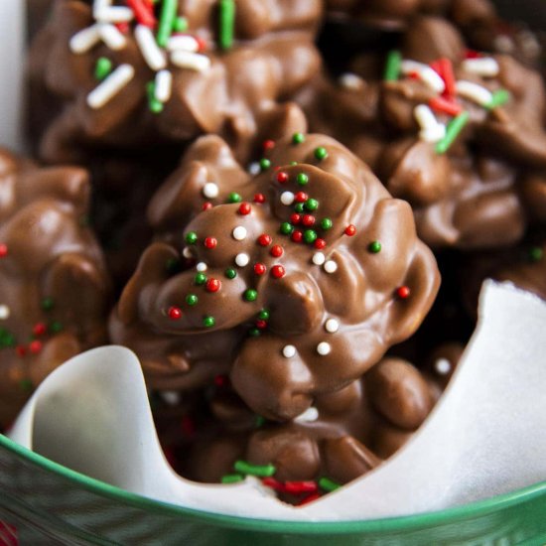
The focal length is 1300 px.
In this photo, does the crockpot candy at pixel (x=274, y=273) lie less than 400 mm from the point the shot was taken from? Yes.
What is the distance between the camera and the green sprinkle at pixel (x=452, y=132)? 206 mm.
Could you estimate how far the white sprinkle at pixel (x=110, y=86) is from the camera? 205 mm.
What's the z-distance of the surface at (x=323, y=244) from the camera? 185 mm.
